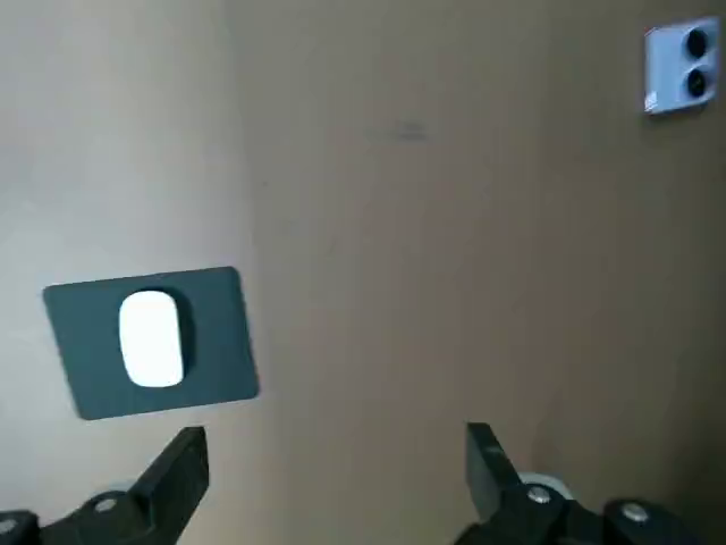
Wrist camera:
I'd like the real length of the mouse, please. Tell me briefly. The span of the mouse along its longest direction is 11.2 cm.
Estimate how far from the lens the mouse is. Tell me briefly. In this image, the depth of the mouse is roughly 47.7 cm.
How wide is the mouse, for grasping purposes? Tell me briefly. The span of the mouse from edge to edge is 6.3 cm.
